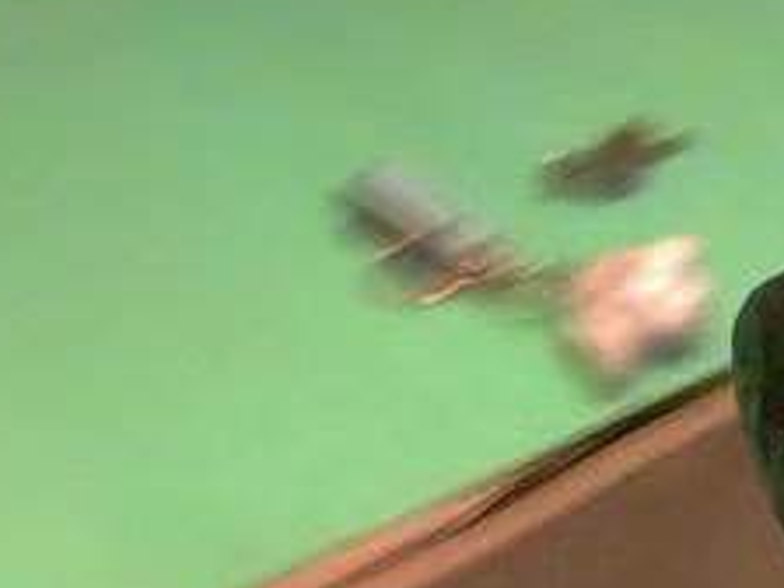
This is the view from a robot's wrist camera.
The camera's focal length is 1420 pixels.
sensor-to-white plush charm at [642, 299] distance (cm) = 42
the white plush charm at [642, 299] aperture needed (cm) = 5
